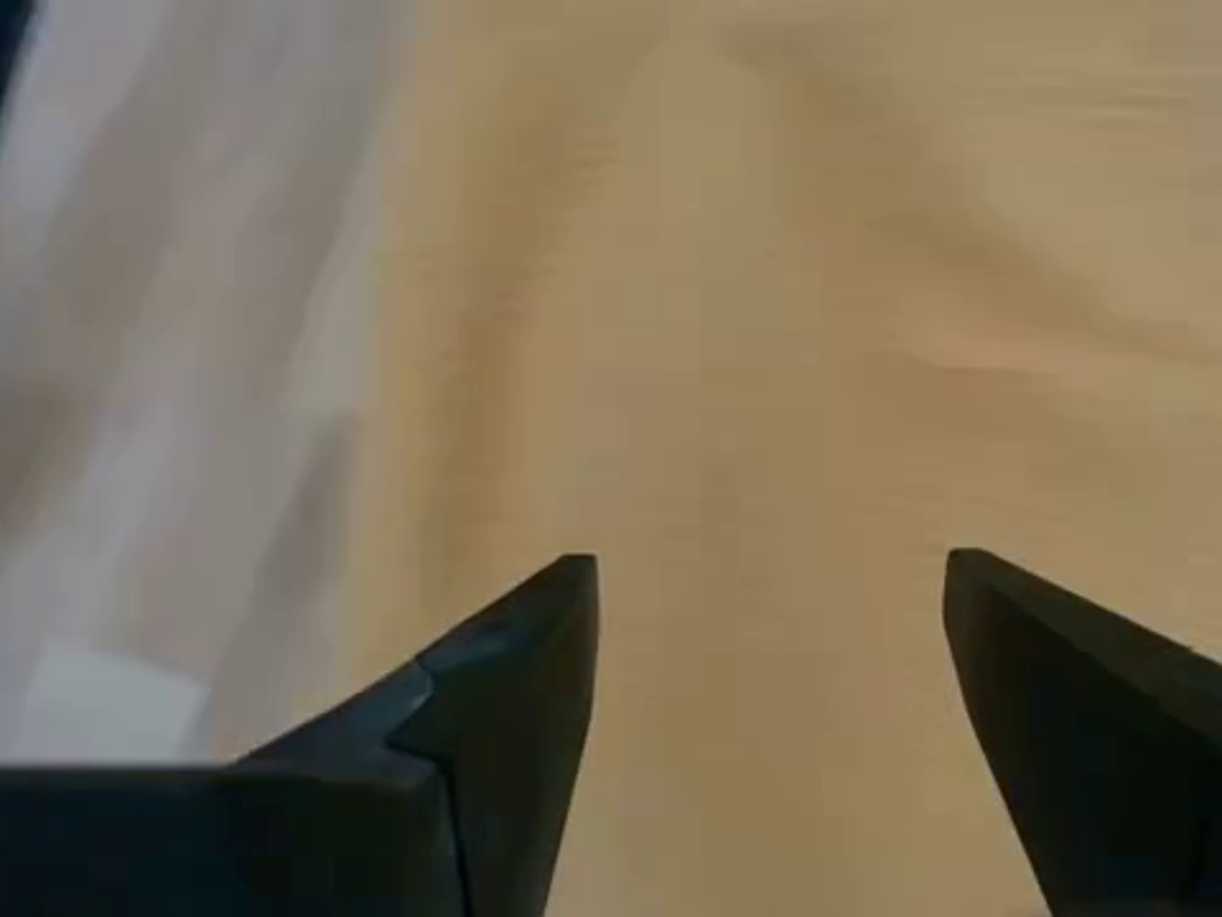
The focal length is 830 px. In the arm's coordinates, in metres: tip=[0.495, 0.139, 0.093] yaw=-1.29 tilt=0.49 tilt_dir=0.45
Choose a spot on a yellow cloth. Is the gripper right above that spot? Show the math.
Yellow cloth: pixel (884, 281)
Where the gripper would land: (775, 579)
Error right in the image: about 0.027 m
Error up in the image: about 0.072 m
Image right, in the arm's axes = (cos(yaw), sin(yaw)) = (cos(-1.29), sin(-1.29)) = (0.277, -0.961)
Image up, in the arm's axes = (-sin(yaw), cos(yaw)) = (0.961, 0.277)
Move = error right * image right + error up * image up = 0.027 * (0.277, -0.961) + 0.072 * (0.961, 0.277) = (0.077, -0.006) m
Goal = tip + move = (0.495, 0.139) + (0.077, -0.006) = (0.572, 0.133) m
Distance to move = sqrt(0.077^2 + (-0.006)^2) = 0.077 m
Lined up (within 0.02 m)? 0.077 >= 0.02, so no
